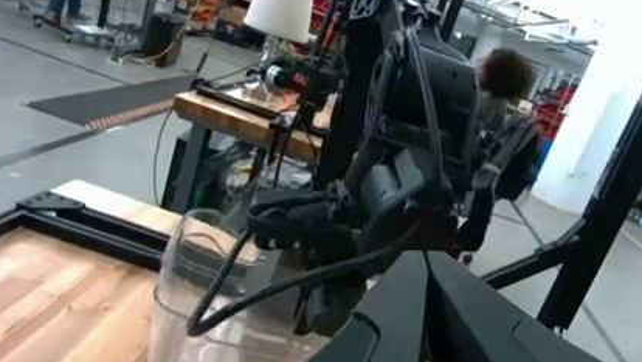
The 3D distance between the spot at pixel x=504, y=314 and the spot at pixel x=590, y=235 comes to sixty-three centimetres.
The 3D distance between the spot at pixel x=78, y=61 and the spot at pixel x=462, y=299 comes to five hundred seventy-one centimetres.
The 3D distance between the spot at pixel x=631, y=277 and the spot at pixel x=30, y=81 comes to five hundred thirty-seven centimetres.
